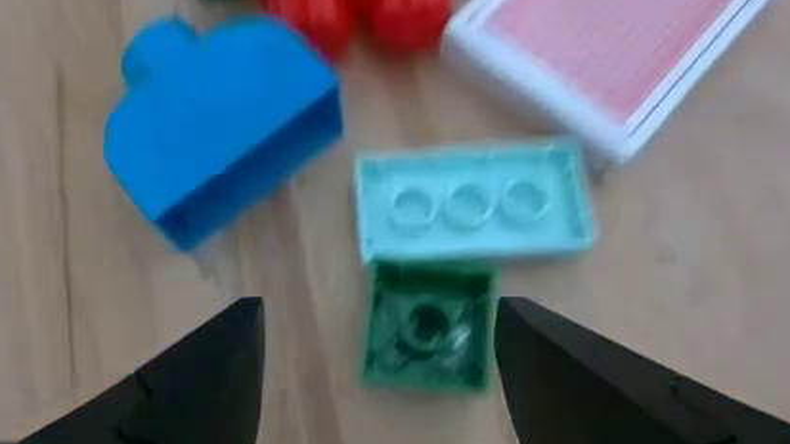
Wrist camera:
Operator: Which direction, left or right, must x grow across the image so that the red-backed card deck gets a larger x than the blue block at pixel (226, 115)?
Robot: right
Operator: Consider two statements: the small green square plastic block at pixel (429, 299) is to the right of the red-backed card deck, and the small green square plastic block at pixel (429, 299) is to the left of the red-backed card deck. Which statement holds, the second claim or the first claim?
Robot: the second claim
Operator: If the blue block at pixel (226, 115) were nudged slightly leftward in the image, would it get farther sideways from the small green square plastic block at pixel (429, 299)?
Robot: yes
